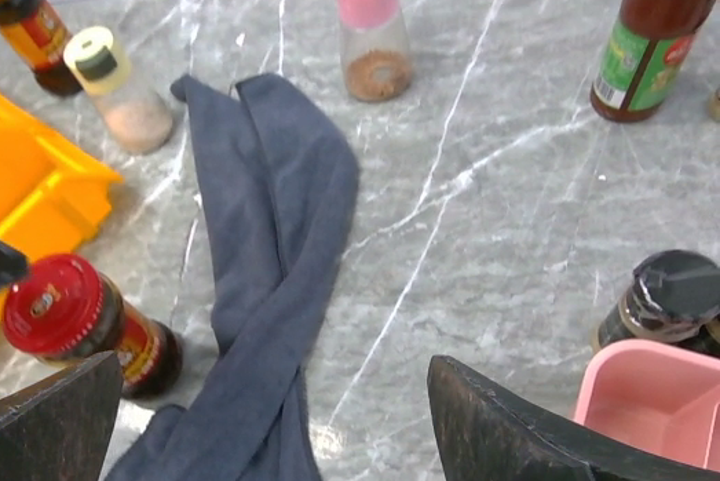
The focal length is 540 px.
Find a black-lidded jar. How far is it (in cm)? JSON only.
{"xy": [666, 310], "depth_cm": 26.5}
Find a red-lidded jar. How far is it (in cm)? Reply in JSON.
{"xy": [66, 314], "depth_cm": 31.5}
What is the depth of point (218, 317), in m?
0.416
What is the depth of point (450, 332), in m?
0.394
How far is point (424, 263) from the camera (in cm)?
42.1
